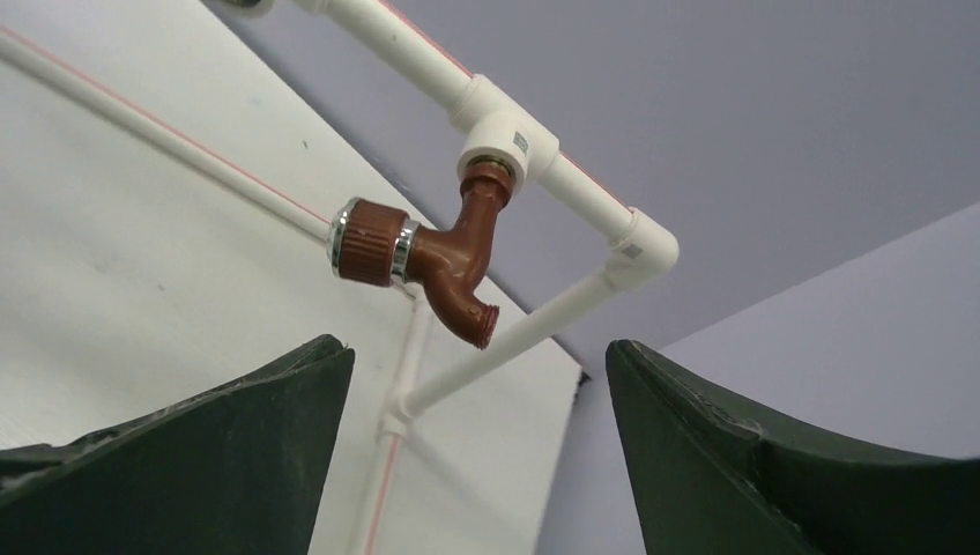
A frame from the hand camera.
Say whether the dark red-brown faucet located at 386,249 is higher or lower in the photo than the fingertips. Higher
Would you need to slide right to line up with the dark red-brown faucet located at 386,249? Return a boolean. False
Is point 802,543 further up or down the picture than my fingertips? Down
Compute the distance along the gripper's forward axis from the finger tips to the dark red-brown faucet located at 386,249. Approx. 60 mm
